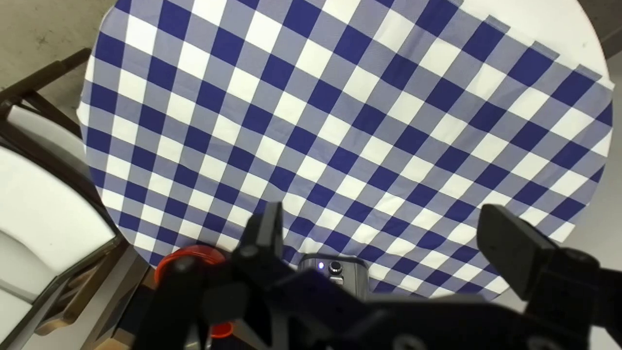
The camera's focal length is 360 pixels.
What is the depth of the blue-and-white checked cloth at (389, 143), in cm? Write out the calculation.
Actual size ≈ 87.5 cm
Opposite edges: (78, 111), (603, 165)
Apparent size = √((603 - 78)² + (165 - 111)²) = 528 px
Distance from the camera = focal length · actual size / apparent size = 360 · 87.5 / 528 = 59.7 cm
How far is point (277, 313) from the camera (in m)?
0.096
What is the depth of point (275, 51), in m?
0.521
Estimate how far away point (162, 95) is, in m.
0.575
